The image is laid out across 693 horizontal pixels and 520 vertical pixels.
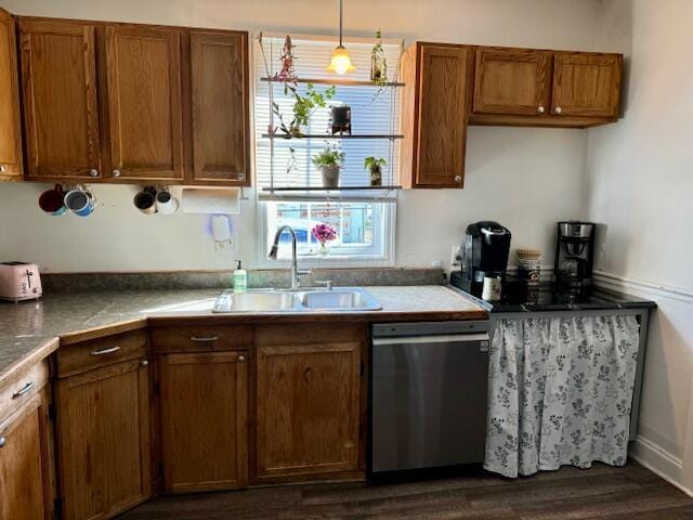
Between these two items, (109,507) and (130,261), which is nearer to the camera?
(109,507)

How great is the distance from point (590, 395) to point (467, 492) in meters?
0.83

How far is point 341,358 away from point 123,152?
4.70 feet

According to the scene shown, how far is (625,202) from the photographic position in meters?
2.72

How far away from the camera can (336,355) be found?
227cm

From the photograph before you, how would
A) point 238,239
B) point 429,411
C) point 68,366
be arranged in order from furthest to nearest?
point 238,239
point 429,411
point 68,366

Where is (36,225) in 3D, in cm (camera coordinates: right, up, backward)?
(-167, 18, -256)

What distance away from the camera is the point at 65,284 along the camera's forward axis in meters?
2.60

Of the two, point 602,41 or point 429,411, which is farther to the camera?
point 602,41

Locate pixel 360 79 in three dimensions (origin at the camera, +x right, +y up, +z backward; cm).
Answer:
(8, 104, -276)

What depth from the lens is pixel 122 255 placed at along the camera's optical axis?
105 inches

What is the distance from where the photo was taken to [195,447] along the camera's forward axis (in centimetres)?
223

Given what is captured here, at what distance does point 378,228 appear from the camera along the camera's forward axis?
2934 mm

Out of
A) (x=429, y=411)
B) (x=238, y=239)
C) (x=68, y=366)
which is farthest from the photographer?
(x=238, y=239)

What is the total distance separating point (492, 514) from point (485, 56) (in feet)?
7.48

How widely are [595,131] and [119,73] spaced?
271 cm

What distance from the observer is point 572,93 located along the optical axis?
265 cm

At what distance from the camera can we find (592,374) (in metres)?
2.48

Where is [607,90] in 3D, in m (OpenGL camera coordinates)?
(1.46, 0.95, -2.67)

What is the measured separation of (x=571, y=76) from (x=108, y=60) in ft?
7.83

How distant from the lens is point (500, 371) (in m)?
2.37

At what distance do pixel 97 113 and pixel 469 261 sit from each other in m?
2.09

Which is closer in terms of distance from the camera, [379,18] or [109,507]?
[109,507]
